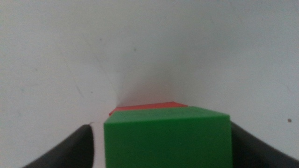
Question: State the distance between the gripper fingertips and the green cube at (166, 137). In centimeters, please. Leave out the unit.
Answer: 3.4

